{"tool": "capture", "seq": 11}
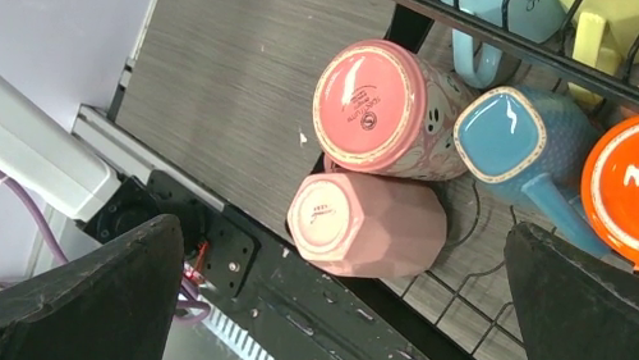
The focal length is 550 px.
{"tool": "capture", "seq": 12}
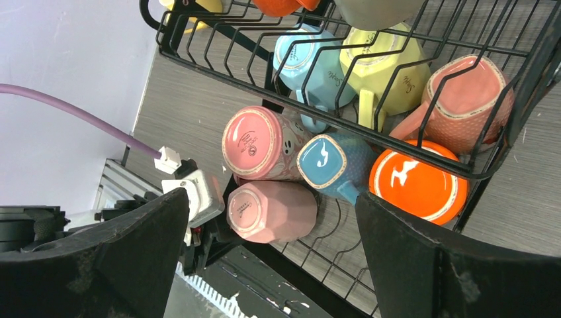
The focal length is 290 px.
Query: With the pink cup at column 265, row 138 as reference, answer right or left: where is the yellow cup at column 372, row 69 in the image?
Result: right
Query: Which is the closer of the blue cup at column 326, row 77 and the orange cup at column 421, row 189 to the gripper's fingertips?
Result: the orange cup
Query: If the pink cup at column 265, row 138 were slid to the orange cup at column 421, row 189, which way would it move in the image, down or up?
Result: down
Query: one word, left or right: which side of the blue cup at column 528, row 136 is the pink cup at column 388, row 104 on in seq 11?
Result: left
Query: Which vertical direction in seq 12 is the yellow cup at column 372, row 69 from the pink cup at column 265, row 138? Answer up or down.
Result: up
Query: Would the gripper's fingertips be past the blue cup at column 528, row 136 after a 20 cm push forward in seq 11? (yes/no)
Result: yes
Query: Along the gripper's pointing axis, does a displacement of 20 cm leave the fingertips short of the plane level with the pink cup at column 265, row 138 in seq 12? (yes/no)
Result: no
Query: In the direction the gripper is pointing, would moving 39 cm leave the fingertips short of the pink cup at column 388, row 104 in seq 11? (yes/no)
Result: no
